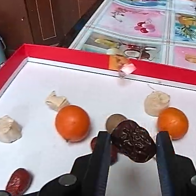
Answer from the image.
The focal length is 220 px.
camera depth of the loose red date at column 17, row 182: 15.6 cm
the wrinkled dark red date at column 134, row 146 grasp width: 1.8 cm
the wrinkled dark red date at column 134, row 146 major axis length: 2.6 cm
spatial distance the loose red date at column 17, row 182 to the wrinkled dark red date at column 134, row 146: 11.5 cm
